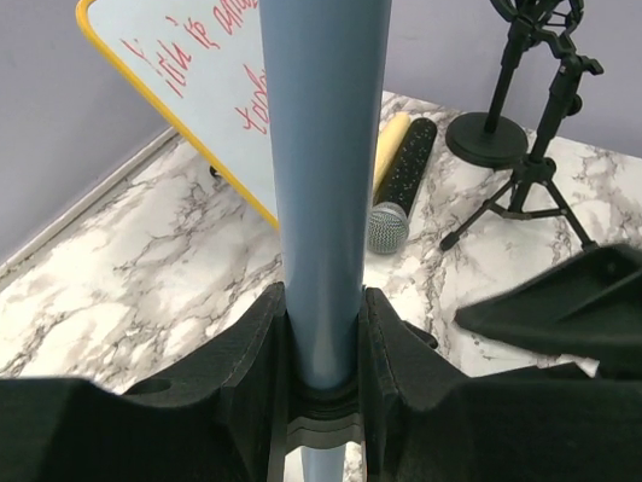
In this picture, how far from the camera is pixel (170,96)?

around 39.9 centimeters

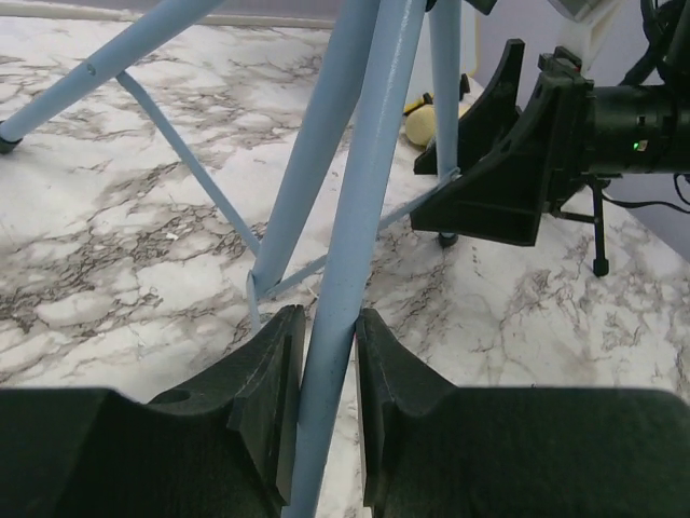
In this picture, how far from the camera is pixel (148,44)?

around 23.3 centimeters

